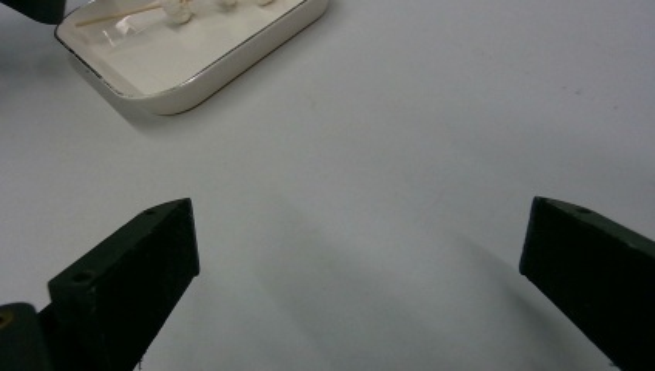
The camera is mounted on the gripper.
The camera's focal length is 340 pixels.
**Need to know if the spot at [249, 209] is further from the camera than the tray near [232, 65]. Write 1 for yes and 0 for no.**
0

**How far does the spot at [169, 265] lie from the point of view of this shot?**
From where the picture was taken, the spot at [169, 265] is about 7.7 cm away.

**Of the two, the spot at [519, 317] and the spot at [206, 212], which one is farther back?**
Of the spot at [519, 317] and the spot at [206, 212], the one farther from the camera is the spot at [206, 212].

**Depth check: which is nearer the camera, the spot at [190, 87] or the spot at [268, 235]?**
Between the spot at [268, 235] and the spot at [190, 87], the nearer to the camera turns out to be the spot at [268, 235].

